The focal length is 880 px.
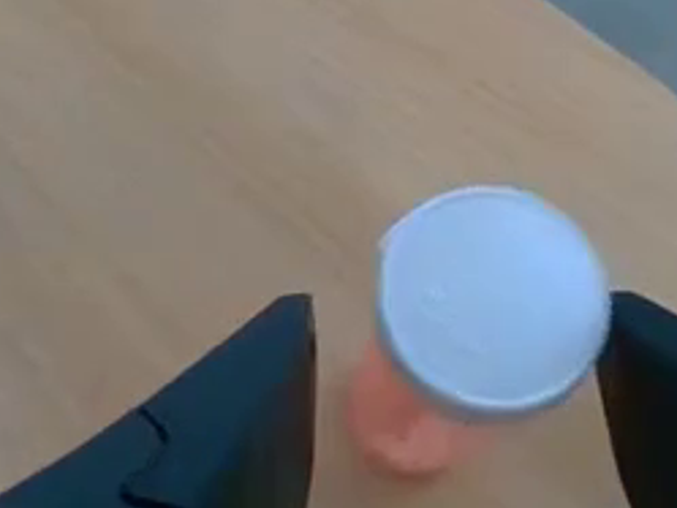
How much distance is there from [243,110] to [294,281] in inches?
1.46

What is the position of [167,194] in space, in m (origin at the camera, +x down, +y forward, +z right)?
(-0.011, 0.165, -0.031)

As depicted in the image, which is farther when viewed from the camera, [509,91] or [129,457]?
[509,91]

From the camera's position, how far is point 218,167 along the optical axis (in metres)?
0.168

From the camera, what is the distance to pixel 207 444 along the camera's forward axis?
7.0 cm

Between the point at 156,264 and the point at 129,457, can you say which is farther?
the point at 156,264

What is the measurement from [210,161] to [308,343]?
82mm

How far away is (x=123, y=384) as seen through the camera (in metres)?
0.151

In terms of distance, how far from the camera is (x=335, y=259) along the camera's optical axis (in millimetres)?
163

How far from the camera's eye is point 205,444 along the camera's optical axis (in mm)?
70

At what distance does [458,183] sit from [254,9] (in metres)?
0.057

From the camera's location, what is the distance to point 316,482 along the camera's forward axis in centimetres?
14.8

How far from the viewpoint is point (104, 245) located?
160 mm

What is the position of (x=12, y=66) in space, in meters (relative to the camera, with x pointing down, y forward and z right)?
(-0.037, 0.172, -0.063)

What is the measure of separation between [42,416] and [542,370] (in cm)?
9.0

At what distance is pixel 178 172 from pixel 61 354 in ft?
0.127

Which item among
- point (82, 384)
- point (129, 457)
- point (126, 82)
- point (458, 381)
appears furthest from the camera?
point (126, 82)

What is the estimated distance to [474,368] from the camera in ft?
0.306

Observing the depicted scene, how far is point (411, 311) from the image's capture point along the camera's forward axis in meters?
0.095

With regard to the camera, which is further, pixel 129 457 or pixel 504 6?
pixel 504 6

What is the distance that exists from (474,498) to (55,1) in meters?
0.126

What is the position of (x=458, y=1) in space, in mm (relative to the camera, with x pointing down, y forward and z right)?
(-55, 188, 26)

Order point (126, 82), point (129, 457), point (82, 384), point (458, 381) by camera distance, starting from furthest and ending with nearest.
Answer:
point (126, 82) > point (82, 384) > point (458, 381) > point (129, 457)
